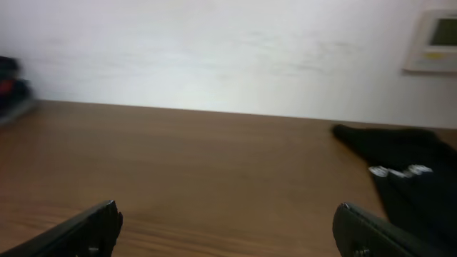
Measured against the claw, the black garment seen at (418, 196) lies right.
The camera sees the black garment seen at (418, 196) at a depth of 348 millimeters.
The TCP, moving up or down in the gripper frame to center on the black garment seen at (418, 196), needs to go 168 millimeters down.
